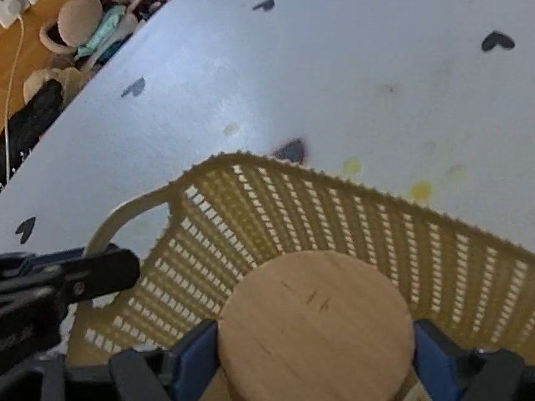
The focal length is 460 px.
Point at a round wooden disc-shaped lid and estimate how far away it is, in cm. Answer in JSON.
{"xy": [315, 336], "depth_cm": 12.3}
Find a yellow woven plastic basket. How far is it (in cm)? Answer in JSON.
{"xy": [371, 231], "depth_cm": 19.7}
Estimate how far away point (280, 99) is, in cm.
36.5
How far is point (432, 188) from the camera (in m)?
0.286
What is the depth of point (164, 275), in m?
0.219
